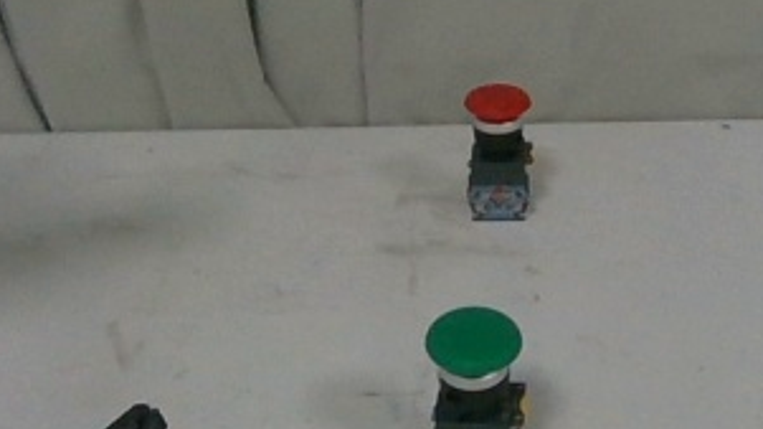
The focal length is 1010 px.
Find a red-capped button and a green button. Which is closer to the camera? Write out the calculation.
Red-capped button: pixel (493, 105), depth ≈ 57.6 cm
Green button: pixel (475, 341), depth ≈ 41.1 cm
Depths: 41.1 < 57.6
Answer: green button
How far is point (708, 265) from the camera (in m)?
0.566
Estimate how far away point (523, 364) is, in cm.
50.2
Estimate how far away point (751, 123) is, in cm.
70.7
